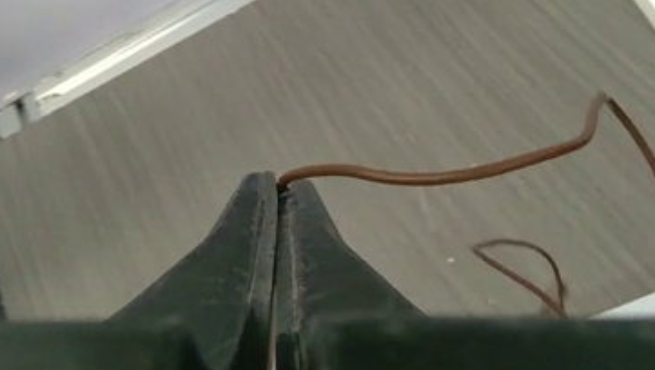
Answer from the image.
- pixel (106, 369) z-depth: 0.034 m
- pixel (285, 209) camera range: 0.122 m
- camera-nearest of pixel (251, 289) and pixel (496, 51): pixel (251, 289)
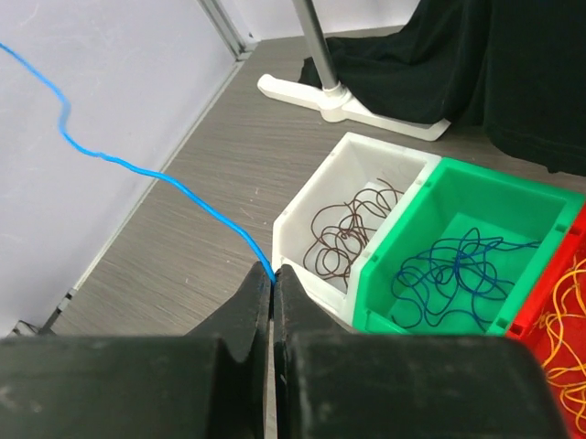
- pixel (504, 226) z-depth: 0.394 m
- pixel (10, 196) camera range: 0.629 m
- camera-nearest of pixel (109, 280) and pixel (272, 292): pixel (272, 292)
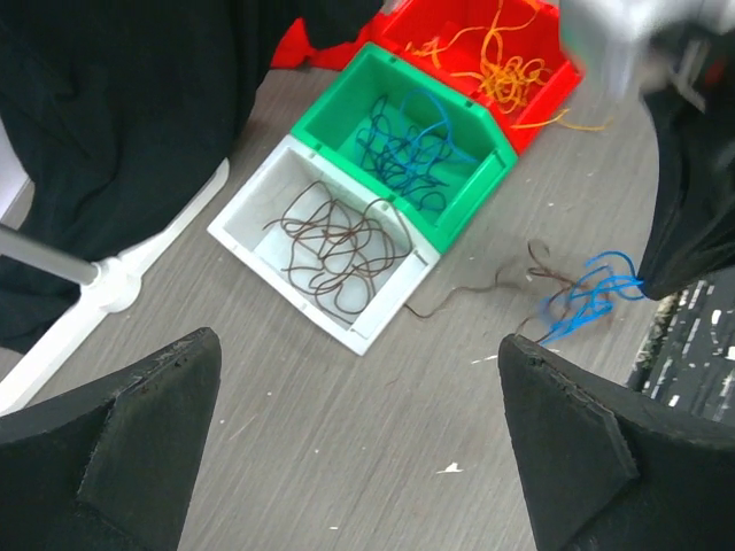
- pixel (467, 55) z-depth: 0.537 m
- pixel (440, 448) camera range: 0.452 m
